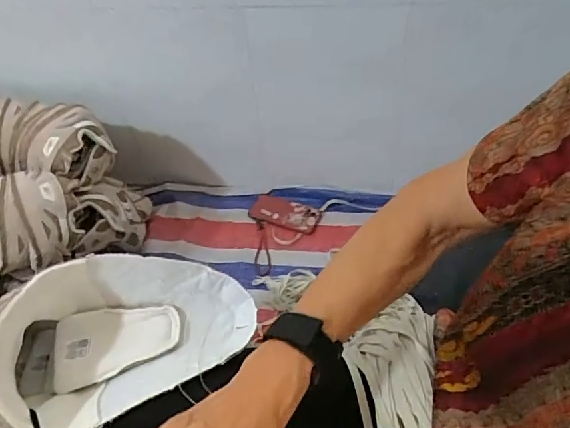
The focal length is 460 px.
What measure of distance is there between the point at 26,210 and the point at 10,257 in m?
0.076

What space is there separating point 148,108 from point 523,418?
0.910 m

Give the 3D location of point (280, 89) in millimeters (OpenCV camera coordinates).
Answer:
(-8, -227, 843)

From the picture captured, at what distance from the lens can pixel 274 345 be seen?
0.337 m

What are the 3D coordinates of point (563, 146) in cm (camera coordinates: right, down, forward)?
(15.7, -3.8, 26.0)

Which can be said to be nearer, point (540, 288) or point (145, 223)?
point (540, 288)

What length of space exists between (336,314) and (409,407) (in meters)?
0.119

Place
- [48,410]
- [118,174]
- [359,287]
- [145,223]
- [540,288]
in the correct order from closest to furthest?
[540,288]
[359,287]
[48,410]
[145,223]
[118,174]

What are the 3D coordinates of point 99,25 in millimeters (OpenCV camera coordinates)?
(-353, -358, 876)

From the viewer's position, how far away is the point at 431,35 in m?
0.772

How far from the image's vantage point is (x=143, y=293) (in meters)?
0.504

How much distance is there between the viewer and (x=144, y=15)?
0.810 m

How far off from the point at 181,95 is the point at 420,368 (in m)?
0.707

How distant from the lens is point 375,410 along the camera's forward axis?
402 mm

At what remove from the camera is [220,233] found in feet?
3.373

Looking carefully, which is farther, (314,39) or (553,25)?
(553,25)

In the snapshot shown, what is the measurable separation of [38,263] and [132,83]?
1.514 ft

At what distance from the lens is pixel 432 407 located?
37.4cm

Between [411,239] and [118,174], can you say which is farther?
[118,174]

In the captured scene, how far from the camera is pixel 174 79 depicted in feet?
2.869

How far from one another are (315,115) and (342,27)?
0.242 metres

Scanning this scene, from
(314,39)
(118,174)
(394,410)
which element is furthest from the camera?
(118,174)

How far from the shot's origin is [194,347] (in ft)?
1.573
